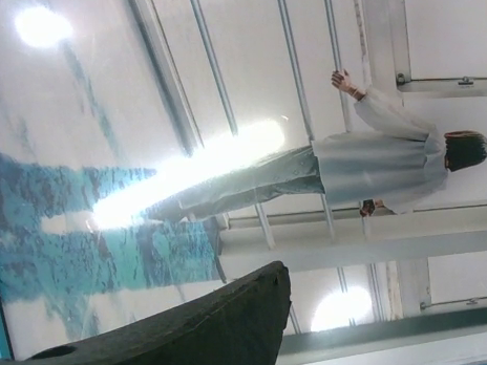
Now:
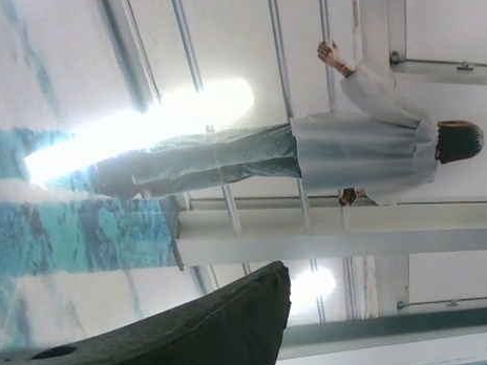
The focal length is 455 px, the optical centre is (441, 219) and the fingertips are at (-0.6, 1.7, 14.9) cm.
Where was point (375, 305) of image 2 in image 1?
[399, 307]
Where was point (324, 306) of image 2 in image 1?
[353, 310]
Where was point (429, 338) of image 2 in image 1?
[453, 336]
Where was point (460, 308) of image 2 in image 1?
[480, 306]
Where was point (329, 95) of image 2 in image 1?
[344, 118]
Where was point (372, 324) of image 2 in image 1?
[398, 325]
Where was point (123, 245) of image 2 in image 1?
[174, 263]
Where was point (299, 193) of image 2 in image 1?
[324, 207]
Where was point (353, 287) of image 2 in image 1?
[378, 291]
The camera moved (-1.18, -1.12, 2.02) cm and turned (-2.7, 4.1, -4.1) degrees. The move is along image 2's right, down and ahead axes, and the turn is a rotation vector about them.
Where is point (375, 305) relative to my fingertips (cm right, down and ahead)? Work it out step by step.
In image 1: (399, 307)
Lens distortion: small
With the camera's turn undone = (399, 307) rotated by (2.7, -4.1, 4.1) degrees = (361, 281)
Disparity in y = 281 - 305 = -24 px
Pixels from centre = 281 - 219 = 62 px
Depth = (focal length * move down - pixels from centre * move ahead) / disparity = (455 * (-1.12) - 62 * 2.02) / (-24) = (-509.6 - 125.24) / (-24) = -634.84 / (-24) = 26.5 cm
Right of the camera = (x - centre x) * depth / focal length = (375 - 441) * 26.5 / 455 = -3.8 cm
Down from the camera = (y - centre y) * depth / focal length = (305 - 219) * 26.5 / 455 = 5.0 cm
From the fingertips = (right, down, depth) - fingertips = (-3.8, 5.0, 26.5) - (-0.6, 1.7, 14.9) = (-3.2, 3.3, 11.6) cm
Between the fingers? no
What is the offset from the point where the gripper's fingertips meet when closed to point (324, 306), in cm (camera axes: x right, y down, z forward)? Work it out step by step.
In image 1: (353, 310)
Lens distortion: small
With the camera's turn undone = (353, 310) rotated by (2.7, -4.1, 4.1) degrees = (314, 282)
Disparity in y = 282 - 306 = -24 px
Pixels from centre = 282 - 219 = 63 px
Depth = (focal length * move down - pixels from centre * move ahead) / disparity = (455 * (-1.12) - 63 * 2.02) / (-24) = (-509.6 - 127.26) / (-24) = -636.86 / (-24) = 26.5 cm
Right of the camera = (x - centre x) * depth / focal length = (324 - 441) * 26.5 / 455 = -6.8 cm
Down from the camera = (y - centre y) * depth / focal length = (306 - 219) * 26.5 / 455 = 5.1 cm
From the fingertips = (right, down, depth) - fingertips = (-6.8, 5.1, 26.5) - (-0.6, 1.7, 14.9) = (-6.2, 3.4, 11.6) cm
Between the fingers? no
